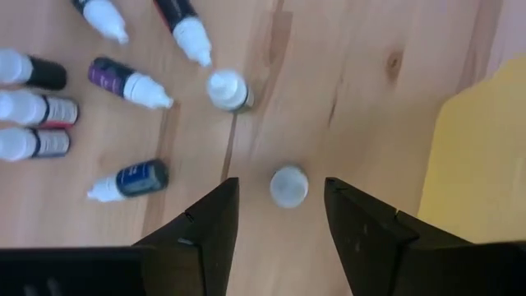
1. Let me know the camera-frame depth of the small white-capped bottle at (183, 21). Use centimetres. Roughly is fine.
14 cm.
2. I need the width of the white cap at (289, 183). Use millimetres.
17 mm.
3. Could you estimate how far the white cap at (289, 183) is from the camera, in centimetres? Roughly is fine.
12 cm.
